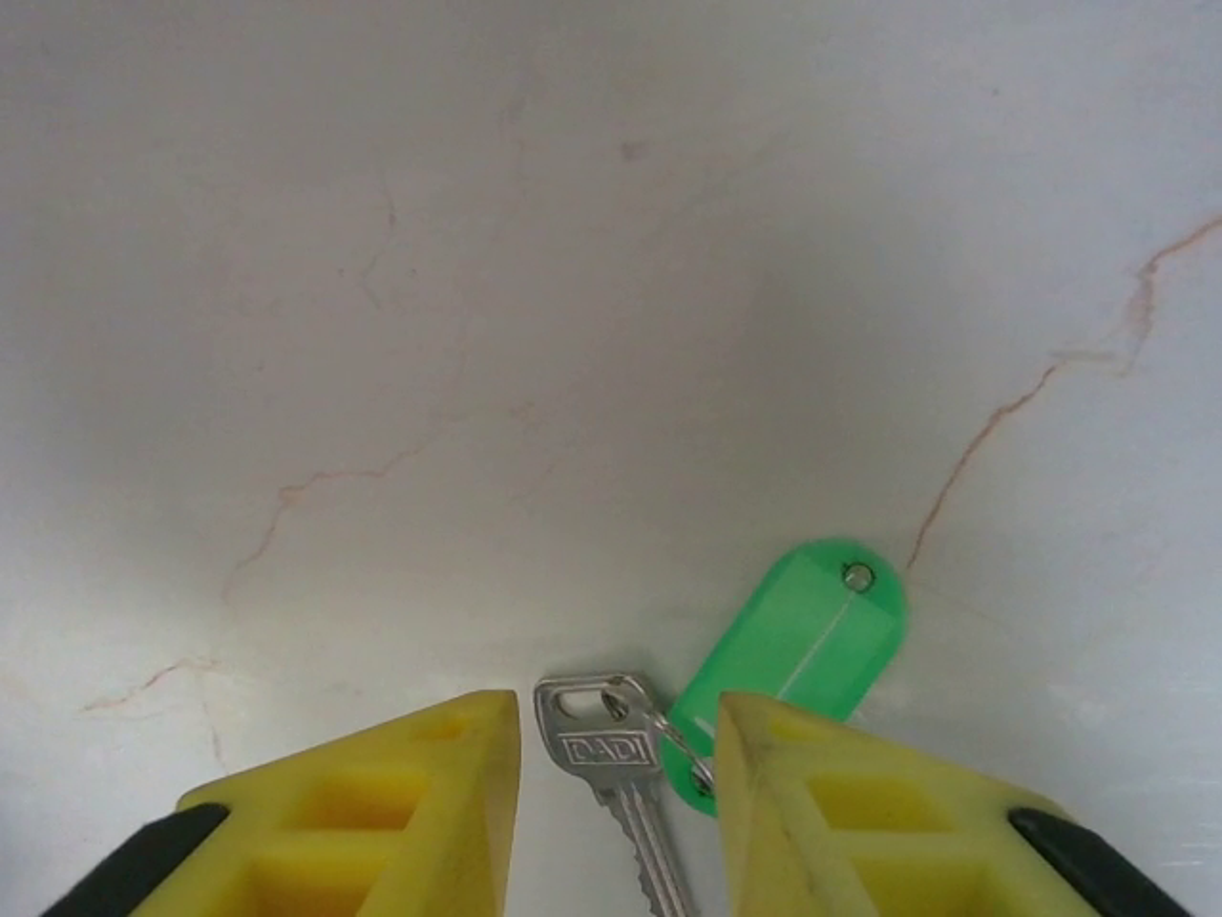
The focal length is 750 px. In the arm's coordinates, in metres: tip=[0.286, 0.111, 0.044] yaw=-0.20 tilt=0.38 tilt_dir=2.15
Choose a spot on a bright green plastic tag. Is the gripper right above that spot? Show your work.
Bright green plastic tag: pixel (802, 652)
Going straight down, the gripper lands at: (669, 627)
Gap right in the image ≈ 0.021 m
Gap up in the image ≈ 0.001 m
Image right, in the arm's axes = (cos(yaw), sin(yaw)) = (cos(-0.20), sin(-0.20)) = (0.980, -0.199)
Image up, in the arm's axes = (-sin(yaw), cos(yaw)) = (0.199, 0.980)
Move = gap right * image right + gap up * image up = 0.021 * (0.980, -0.199) + 0.001 * (0.199, 0.980) = (0.021, -0.003) m
Goal = tip + move = (0.286, 0.111) + (0.021, -0.003) = (0.307, 0.108) m
Length of the move = sqrt(0.021^2 + (-0.003)^2) = 0.021 m
Lined up (within 0.02 m)? 0.021 >= 0.02, so no
